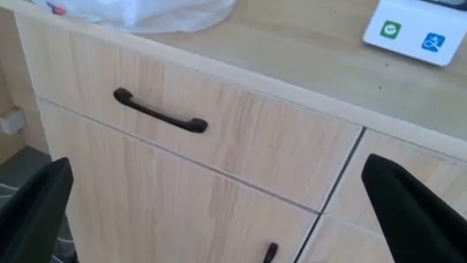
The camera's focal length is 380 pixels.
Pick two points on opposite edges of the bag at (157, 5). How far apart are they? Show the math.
True span ≈ 21.4 cm
Opposite edges: (43, 5), (233, 5)
Span in pixels = 233 − 43 = 190 px
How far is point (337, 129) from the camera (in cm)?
38.1
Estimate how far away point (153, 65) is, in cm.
42.7
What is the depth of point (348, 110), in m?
0.36
